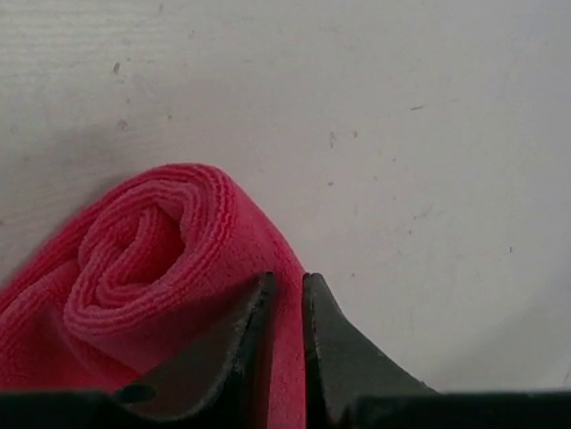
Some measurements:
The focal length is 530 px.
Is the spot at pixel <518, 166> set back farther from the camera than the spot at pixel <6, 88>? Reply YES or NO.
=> YES.
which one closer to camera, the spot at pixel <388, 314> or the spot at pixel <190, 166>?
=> spot at pixel <190, 166>
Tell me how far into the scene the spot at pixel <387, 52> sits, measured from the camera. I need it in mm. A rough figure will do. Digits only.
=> 256
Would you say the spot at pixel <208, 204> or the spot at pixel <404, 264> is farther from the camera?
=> spot at pixel <404, 264>
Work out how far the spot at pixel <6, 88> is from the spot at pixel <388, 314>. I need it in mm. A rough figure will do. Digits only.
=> 205
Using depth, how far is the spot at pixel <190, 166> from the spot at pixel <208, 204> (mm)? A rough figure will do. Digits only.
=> 18
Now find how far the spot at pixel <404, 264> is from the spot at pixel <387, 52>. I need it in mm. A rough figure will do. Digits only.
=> 112
